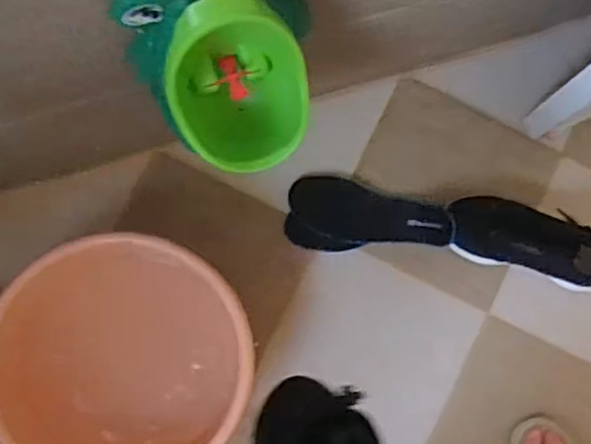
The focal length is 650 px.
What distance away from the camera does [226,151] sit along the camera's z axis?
30.92 inches

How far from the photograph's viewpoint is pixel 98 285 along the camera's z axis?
3.116 ft

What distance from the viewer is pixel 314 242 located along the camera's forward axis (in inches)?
41.49

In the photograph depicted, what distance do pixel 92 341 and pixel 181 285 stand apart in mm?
146

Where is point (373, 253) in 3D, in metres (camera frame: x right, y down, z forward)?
(0.130, 0.052, 1.069)

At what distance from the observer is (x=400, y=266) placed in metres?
1.073

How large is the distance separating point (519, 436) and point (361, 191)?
0.466 meters

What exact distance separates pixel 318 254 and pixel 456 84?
0.355 m

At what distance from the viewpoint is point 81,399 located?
36.68 inches

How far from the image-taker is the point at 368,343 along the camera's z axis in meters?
1.108

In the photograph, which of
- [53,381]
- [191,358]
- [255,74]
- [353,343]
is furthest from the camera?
[353,343]

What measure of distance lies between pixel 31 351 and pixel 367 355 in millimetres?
519

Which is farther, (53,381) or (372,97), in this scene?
(372,97)

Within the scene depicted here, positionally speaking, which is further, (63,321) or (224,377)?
(224,377)

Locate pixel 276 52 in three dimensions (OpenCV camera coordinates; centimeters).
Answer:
(-1.9, -18.7, 74.8)

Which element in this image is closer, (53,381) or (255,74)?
(255,74)

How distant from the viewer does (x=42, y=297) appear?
90.6 cm

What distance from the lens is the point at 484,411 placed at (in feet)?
3.418

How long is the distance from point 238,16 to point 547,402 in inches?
30.95

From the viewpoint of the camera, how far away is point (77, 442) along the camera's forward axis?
0.921 meters

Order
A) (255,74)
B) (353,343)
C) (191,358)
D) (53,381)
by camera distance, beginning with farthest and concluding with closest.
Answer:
1. (353,343)
2. (191,358)
3. (53,381)
4. (255,74)

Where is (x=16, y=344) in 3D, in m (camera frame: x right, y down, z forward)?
(-0.355, 0.159, 0.880)

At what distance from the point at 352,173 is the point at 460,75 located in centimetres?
23.4
